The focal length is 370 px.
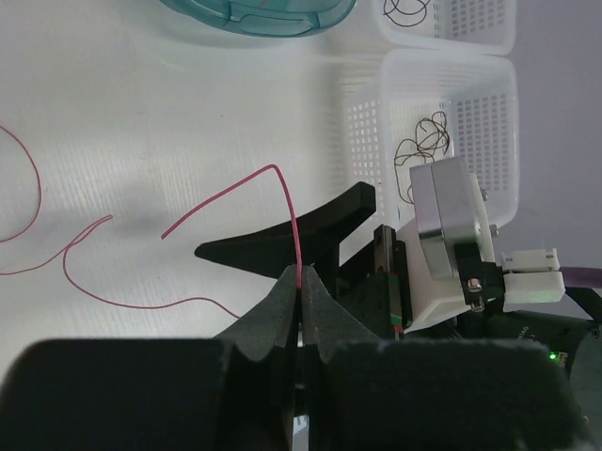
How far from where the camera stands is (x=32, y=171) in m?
0.308

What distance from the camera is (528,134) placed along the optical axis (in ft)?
2.041

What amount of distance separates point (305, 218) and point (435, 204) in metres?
0.101

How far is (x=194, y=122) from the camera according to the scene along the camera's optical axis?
38.8 centimetres

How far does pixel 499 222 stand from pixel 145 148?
0.579m

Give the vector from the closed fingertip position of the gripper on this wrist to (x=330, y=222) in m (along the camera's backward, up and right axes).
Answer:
(-0.074, 0.023, 0.018)

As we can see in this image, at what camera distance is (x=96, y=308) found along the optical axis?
34.6cm

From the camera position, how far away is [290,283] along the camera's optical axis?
0.394 ft

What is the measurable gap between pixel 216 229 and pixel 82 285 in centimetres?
14.1

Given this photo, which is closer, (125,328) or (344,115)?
(125,328)

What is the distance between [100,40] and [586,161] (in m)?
0.673

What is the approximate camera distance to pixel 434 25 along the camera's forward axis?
0.626 m

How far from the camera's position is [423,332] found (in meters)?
0.212

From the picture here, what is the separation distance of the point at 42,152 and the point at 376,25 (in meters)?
0.354

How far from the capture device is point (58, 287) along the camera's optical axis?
32.7 centimetres

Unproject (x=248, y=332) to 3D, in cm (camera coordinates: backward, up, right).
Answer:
(-8.1, -2.2, -1.2)

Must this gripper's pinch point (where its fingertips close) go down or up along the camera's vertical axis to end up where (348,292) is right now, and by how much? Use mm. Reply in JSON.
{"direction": "down", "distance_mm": 21}

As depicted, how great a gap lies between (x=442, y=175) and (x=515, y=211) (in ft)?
1.920

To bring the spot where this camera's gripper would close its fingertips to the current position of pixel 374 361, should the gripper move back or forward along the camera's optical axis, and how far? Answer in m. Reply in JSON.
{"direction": "back", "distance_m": 0.118}

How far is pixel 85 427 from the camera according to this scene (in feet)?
0.094

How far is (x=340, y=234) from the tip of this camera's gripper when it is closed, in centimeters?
8.3

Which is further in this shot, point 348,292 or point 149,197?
point 149,197

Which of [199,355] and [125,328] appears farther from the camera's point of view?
[125,328]

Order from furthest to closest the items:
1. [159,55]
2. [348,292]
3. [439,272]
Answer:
1. [159,55]
2. [348,292]
3. [439,272]

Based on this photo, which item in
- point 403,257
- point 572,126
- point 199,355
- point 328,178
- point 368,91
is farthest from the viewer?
point 572,126

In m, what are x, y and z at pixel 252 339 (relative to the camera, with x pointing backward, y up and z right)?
(-0.076, -0.022, -0.010)

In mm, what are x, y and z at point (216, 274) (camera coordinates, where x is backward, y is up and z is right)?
(-419, -49, -98)
